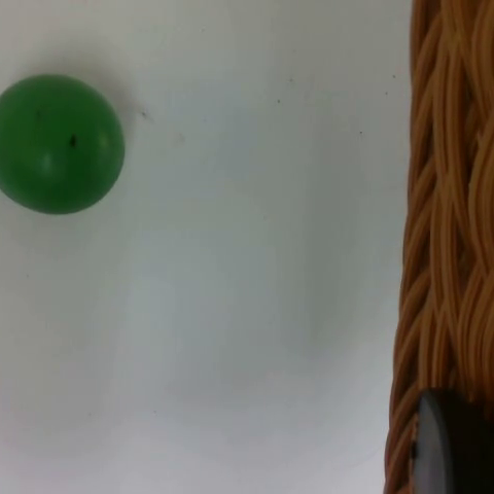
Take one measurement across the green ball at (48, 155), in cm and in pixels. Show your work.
Real size ~ 4.3 cm
Opposite edges: (24, 205), (84, 83)
Apparent size = sqrt((84 - 24)**2 + (205 - 83)**2) = 136 px
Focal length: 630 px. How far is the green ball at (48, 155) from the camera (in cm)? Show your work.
Depth = focal length * real size / apparent size = 630 * 4.3 / 136 = 19.9 cm
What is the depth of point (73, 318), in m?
0.239
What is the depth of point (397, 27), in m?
0.296
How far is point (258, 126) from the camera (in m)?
0.267
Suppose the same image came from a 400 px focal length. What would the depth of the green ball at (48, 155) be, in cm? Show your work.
Depth = focal length * real size / apparent size = 400 * 4.3 / 136 = 12.6 cm
